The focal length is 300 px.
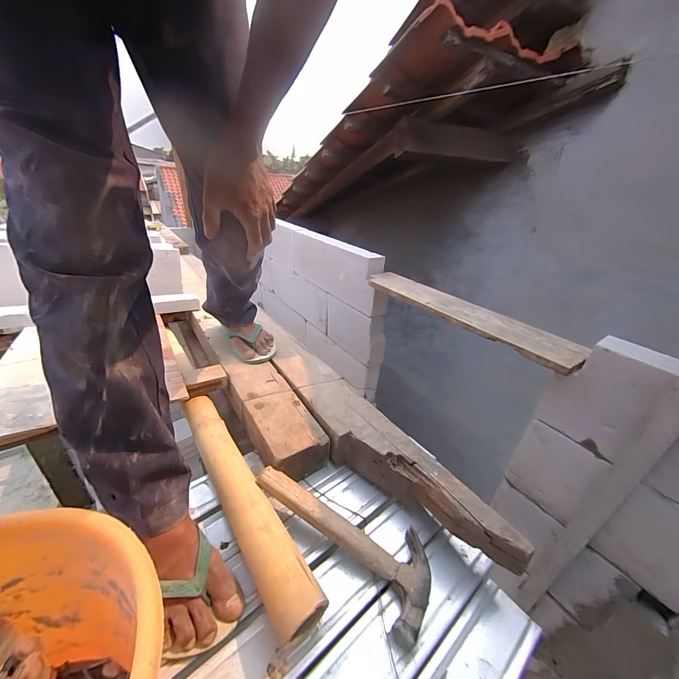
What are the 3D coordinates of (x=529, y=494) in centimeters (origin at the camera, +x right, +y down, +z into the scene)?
(42.1, 34.3, 65.9)

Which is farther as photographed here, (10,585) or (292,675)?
(292,675)

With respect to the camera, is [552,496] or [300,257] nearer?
[552,496]

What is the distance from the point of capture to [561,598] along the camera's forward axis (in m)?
0.639

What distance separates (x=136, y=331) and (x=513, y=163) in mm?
1499

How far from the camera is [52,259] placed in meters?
0.287

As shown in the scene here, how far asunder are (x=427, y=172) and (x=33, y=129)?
5.649ft

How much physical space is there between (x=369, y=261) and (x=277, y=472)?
712mm

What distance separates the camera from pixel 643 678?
1.762 ft

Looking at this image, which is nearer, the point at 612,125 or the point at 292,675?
the point at 292,675

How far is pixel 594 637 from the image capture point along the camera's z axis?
24.04 inches

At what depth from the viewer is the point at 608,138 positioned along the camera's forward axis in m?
1.021

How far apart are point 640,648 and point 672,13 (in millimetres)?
1617

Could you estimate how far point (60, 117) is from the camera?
27.0cm

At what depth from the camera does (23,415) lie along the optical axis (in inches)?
18.98

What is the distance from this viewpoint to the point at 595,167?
3.441ft

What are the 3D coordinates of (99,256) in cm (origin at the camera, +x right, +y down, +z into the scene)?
(-24.3, -8.4, 30.1)

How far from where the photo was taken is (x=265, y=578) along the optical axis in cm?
36.4

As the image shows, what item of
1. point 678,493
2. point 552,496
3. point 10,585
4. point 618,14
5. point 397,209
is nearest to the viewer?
point 10,585

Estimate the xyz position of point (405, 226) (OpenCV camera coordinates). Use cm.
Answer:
(39.8, -67.7, 178.2)

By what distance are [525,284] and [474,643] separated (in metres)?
1.305

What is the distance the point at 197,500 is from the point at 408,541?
1.178 feet

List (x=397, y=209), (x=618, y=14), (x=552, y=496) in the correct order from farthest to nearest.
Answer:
1. (x=397, y=209)
2. (x=618, y=14)
3. (x=552, y=496)
